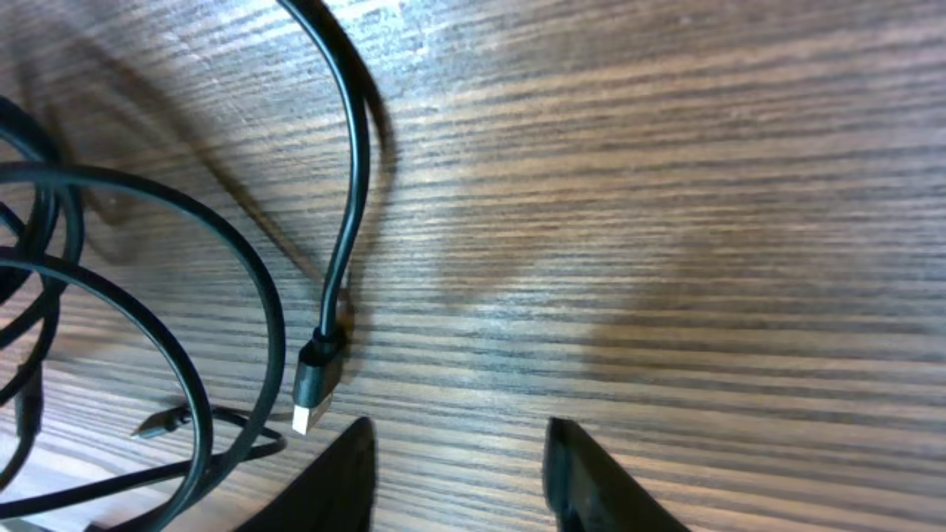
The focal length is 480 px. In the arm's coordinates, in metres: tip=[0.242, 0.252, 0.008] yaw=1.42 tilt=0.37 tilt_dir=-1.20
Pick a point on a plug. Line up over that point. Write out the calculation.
Plug: at (320, 353)
Where the gripper would land: (496, 367)
Error right in the image ≈ -0.040 m
Error up in the image ≈ 0.000 m
Image right, in the arm's axes = (cos(yaw), sin(yaw)) = (cos(1.42), sin(1.42)) = (0.150, 0.989)
Image up, in the arm's axes = (-sin(yaw), cos(yaw)) = (-0.989, 0.150)
Move = error right × image right + error up × image up = -0.040 × (0.150, 0.989) + 0.000 × (-0.989, 0.150) = (-0.006, -0.040) m
Target = tip + move = (0.242, 0.252) + (-0.006, -0.040) = (0.236, 0.212) m
Distance to move = √((-0.006)² + (-0.040)²) = 0.040 m
Lined up to begin with (within 0.02 m)? 0.040 ≥ 0.02, so no
